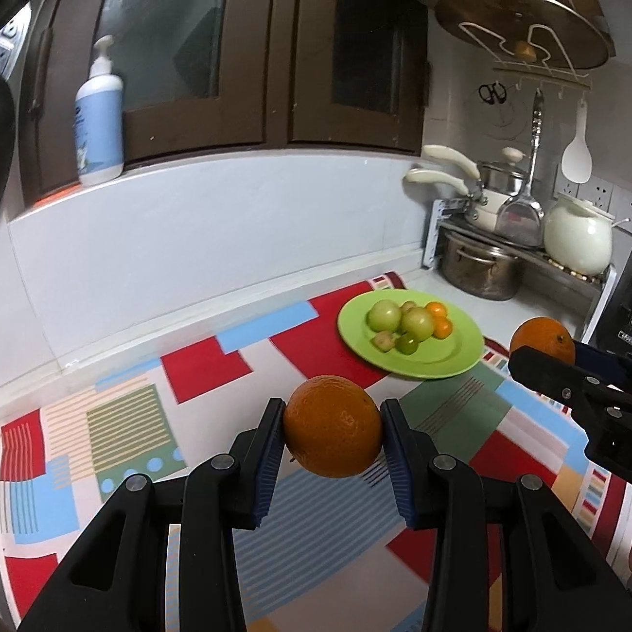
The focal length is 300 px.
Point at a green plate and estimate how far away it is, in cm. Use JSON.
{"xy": [451, 356], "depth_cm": 39.5}
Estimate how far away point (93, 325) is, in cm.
28.8
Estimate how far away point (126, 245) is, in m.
0.278
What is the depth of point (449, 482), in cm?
6.8
